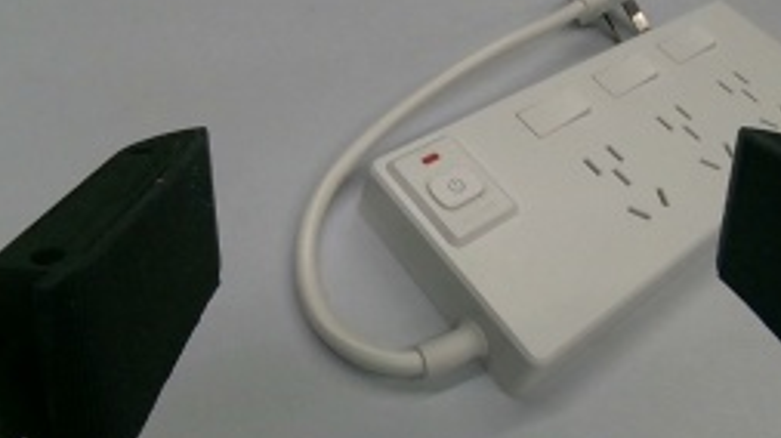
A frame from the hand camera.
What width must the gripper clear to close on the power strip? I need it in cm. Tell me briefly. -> Somewhere near 8.5 cm.
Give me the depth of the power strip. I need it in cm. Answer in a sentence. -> It's 22.3 cm away.
